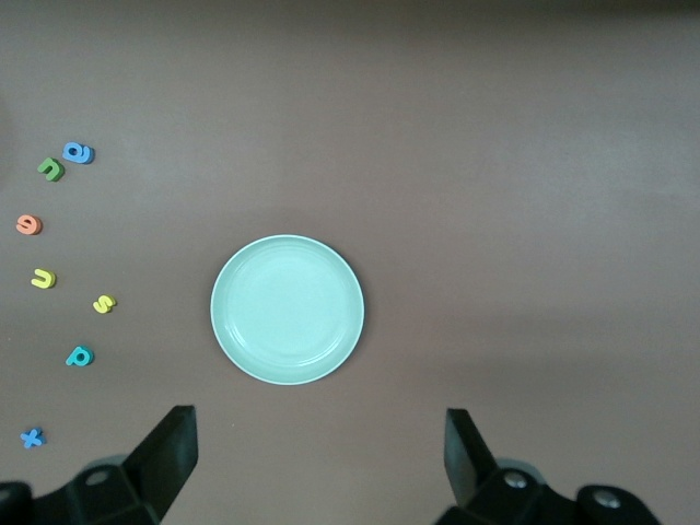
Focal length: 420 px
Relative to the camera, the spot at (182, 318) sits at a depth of 0.58 m.
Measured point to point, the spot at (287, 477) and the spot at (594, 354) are 0.47 m apart.
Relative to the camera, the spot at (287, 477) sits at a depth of 0.60 m.
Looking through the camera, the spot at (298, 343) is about 0.58 m away.
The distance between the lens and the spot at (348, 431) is 0.59 m.
